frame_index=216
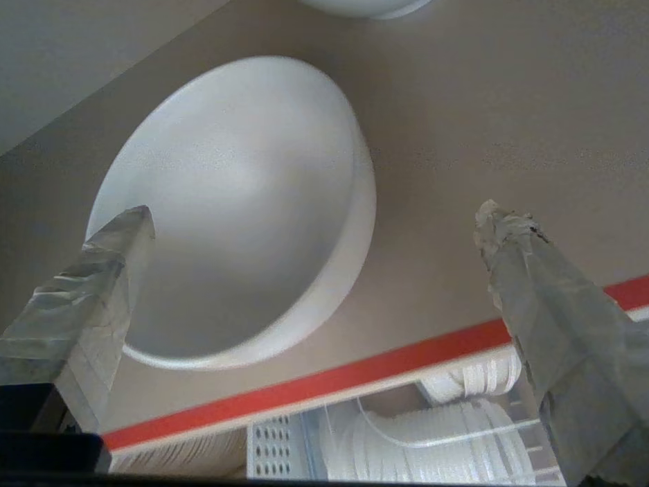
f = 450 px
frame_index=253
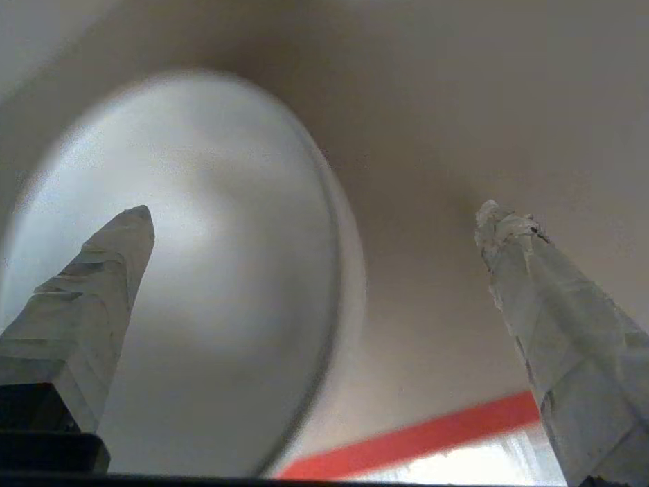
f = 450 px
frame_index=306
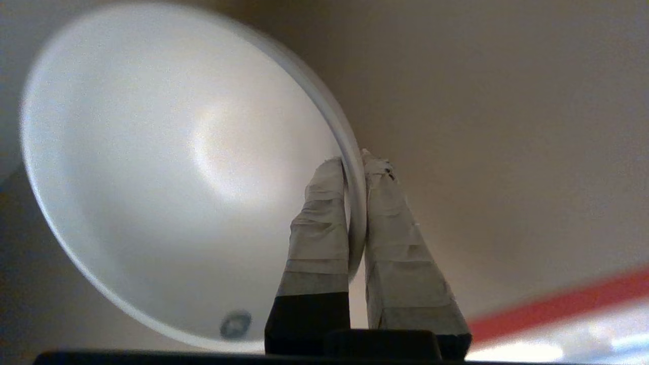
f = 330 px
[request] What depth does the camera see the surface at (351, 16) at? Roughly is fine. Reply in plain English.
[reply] Roughly 7 in from the viewpoint.
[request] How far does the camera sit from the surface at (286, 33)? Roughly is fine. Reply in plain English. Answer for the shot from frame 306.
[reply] Depth: 8 in.
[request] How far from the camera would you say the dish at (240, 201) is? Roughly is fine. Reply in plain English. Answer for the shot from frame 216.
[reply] About 8 in.
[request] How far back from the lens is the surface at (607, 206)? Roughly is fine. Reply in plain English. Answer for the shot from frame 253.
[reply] Approximately 6 in.
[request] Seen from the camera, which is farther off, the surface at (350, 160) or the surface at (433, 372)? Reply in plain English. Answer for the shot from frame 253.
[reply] The surface at (350, 160) is farther.
